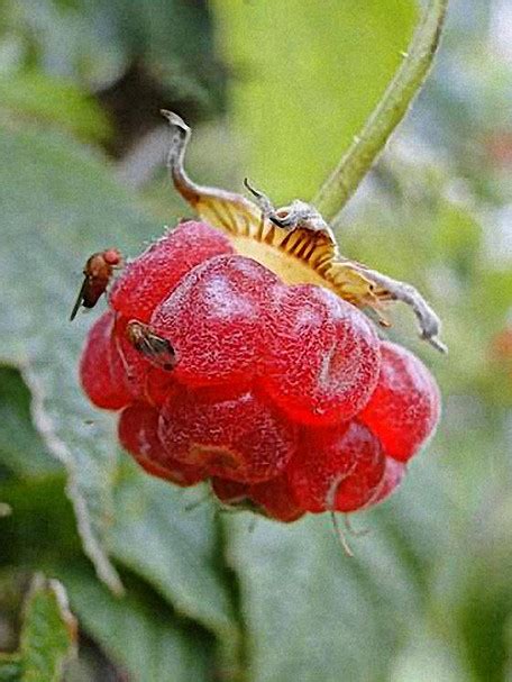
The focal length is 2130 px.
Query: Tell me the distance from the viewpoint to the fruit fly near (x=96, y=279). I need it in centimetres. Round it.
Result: 9 cm
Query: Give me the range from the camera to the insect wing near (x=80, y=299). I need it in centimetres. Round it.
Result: 9 cm
